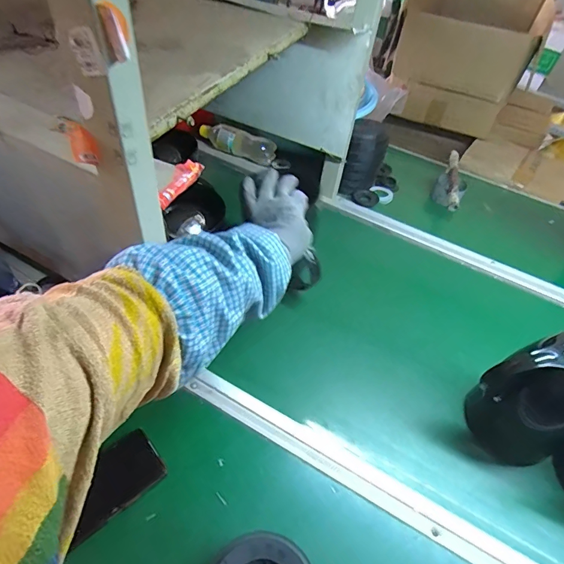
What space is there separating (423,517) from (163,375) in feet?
1.36

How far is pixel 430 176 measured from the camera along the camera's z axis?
41.43 inches

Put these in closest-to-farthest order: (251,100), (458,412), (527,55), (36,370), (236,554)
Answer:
(36,370), (236,554), (458,412), (251,100), (527,55)

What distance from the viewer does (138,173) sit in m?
0.34

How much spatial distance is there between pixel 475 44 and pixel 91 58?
151.6 centimetres

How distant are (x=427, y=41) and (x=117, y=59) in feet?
4.83

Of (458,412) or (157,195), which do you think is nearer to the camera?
(157,195)

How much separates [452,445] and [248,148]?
81.1 centimetres

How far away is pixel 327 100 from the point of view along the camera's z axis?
80.8 centimetres

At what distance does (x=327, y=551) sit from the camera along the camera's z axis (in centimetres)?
48.1

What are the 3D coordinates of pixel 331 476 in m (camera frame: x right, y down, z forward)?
(0.069, 0.267, 0.545)

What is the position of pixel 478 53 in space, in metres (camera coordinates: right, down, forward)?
(0.682, -0.795, 1.383)

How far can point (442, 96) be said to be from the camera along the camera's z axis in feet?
4.71

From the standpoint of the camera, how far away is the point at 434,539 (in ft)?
1.65

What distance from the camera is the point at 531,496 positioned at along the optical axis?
1.856 feet

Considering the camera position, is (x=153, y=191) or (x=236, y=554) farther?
(x=236, y=554)

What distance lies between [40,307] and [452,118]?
63.68 inches

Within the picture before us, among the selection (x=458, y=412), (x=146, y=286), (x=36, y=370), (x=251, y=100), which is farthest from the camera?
(x=251, y=100)

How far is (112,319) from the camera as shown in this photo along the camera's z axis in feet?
0.91

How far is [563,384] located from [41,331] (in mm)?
554

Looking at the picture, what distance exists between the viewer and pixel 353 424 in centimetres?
60.1

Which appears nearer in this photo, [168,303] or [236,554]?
[168,303]

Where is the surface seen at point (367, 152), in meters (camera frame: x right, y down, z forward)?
(0.198, -0.298, 0.918)
